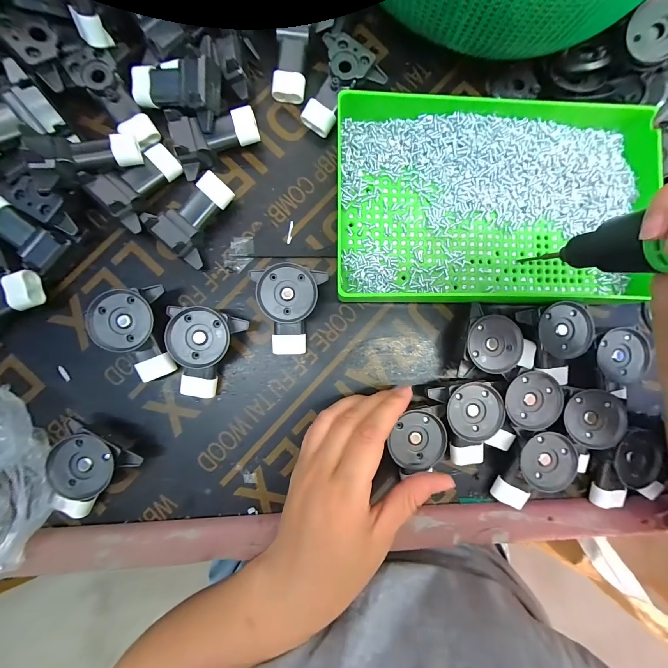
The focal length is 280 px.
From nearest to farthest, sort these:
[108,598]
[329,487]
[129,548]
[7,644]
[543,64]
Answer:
[329,487], [129,548], [543,64], [7,644], [108,598]

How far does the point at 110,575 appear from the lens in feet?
2.918

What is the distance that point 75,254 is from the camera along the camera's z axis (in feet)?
0.712

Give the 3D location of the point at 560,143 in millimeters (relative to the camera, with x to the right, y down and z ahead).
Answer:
(174, -147, 217)

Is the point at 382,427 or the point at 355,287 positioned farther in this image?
the point at 355,287

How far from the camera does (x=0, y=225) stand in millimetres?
207

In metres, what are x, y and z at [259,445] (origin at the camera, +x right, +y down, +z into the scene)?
(-0.059, 0.089, 0.224)

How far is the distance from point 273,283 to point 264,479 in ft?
0.499

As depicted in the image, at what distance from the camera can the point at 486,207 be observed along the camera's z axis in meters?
0.225

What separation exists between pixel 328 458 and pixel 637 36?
391 mm

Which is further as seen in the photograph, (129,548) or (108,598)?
(108,598)

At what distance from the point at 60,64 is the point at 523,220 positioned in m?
0.367

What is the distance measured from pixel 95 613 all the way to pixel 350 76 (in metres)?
1.456

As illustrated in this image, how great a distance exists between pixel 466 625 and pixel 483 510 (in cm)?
7.2

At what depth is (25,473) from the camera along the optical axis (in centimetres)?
18.3

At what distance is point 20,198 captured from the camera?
19.9cm

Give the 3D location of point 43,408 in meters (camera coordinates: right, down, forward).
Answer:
(-0.217, 0.056, 0.211)

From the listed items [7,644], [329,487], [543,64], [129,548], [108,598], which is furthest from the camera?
[108,598]

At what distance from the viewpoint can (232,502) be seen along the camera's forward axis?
8.72 inches

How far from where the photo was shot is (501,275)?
22.9 cm

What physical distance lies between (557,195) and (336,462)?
26.4 centimetres

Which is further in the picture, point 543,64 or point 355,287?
point 543,64

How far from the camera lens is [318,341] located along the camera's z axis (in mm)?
229
